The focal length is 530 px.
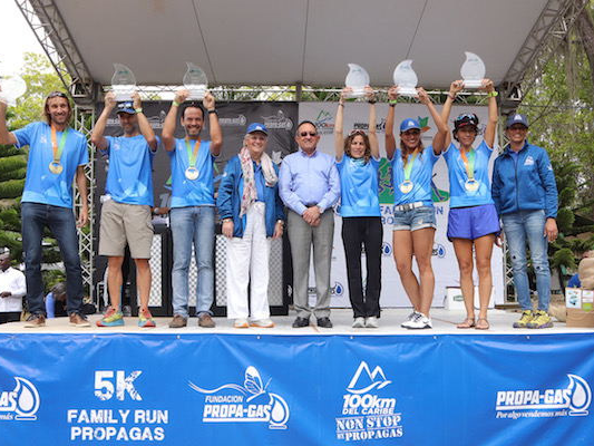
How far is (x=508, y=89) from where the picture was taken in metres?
6.93

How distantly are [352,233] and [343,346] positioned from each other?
841 mm

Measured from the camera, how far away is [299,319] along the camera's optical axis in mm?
3700

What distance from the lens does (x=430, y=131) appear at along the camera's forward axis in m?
7.39

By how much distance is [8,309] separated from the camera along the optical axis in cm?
698

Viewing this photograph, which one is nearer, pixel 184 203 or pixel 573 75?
pixel 184 203

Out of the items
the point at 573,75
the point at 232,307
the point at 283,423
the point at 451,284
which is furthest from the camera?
the point at 573,75

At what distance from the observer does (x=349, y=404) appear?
317cm

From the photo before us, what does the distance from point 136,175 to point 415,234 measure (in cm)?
201

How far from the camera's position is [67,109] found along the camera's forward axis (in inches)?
149

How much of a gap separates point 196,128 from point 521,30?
14.0ft

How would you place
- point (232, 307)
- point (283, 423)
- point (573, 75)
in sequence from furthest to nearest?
1. point (573, 75)
2. point (232, 307)
3. point (283, 423)

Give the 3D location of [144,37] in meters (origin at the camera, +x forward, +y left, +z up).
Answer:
(6.05, 1.75, 2.12)

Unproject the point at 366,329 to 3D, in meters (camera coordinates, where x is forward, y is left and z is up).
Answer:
(3.53, -0.46, -0.70)

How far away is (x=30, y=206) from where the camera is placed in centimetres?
357

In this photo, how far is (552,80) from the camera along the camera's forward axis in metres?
17.0

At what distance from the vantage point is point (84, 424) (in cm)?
309

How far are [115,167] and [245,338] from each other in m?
1.57

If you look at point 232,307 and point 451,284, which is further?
point 451,284

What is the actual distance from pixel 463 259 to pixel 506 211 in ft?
1.70

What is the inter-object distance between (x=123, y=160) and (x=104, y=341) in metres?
1.30

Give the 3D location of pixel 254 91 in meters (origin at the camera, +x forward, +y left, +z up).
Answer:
(7.27, 0.58, 1.79)

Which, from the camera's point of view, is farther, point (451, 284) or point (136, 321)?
point (451, 284)
